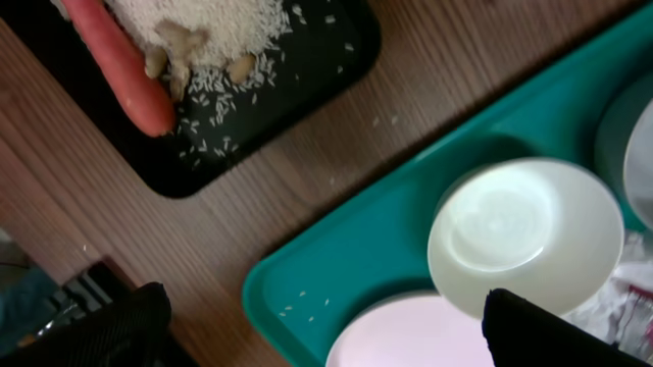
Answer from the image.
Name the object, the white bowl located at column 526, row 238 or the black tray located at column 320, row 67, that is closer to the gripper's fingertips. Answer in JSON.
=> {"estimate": "black tray"}
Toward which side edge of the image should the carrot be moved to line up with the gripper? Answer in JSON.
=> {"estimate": "right"}
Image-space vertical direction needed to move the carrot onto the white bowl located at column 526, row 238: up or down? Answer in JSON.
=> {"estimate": "down"}
